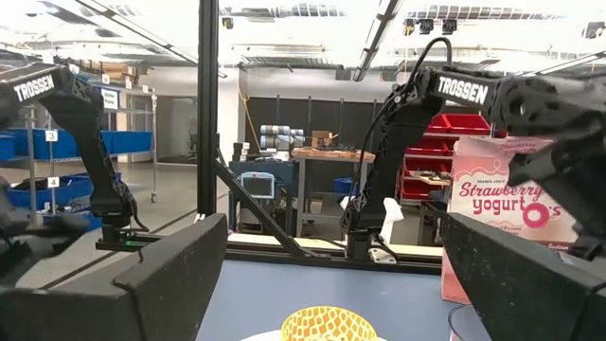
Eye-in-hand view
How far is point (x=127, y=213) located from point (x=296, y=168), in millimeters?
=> About 1899 mm.
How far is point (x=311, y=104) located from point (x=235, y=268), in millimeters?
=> About 3057 mm.
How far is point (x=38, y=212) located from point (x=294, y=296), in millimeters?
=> About 2813 mm.
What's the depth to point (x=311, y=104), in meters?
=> 3.527 m or so.
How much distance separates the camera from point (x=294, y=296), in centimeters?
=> About 54.4 cm.
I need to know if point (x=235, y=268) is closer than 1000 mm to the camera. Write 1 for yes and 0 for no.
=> 1
